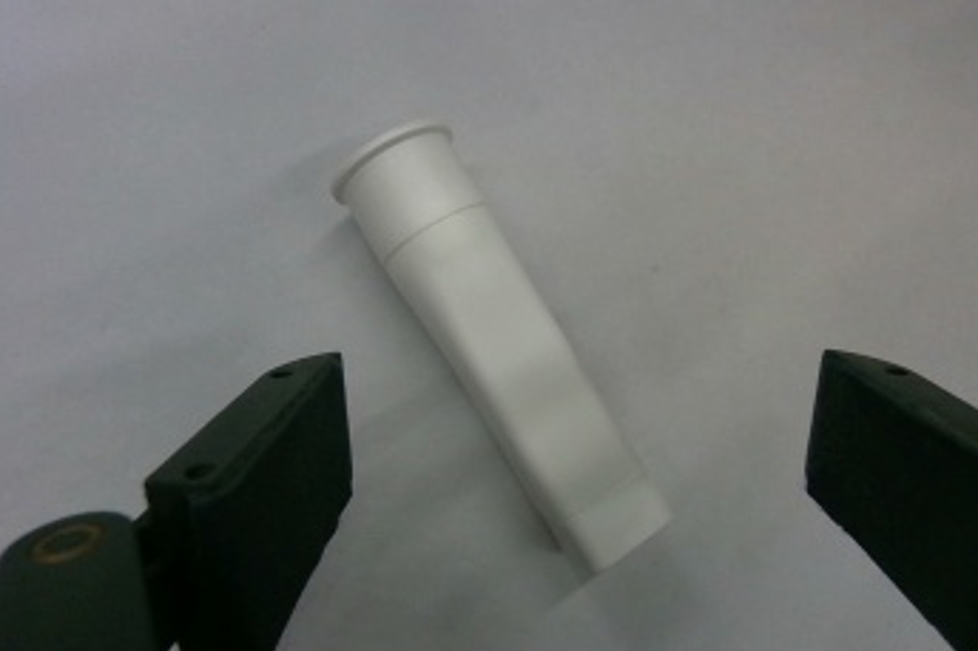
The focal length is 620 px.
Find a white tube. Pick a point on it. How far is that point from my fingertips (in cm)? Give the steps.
Where the fingertips would meet: pixel (587, 377), depth: about 11.2 cm
White tube: pixel (504, 342), depth: about 11.2 cm
Ahead = object depth - fingertip depth = 11.2 - 11.2 = 0.0 cm
Right of the fingertips: about -1.5 cm
Down from the fingertips: about -0.6 cm
Straight-line distance = sqrt(ahead^2 + right^2 + down^2) = sqrt(0.0^2 + (-1.5)^2 + (-0.6)^2) = 1.6 cm
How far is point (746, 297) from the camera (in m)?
0.148
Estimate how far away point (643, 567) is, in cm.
13.2
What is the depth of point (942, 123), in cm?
16.9
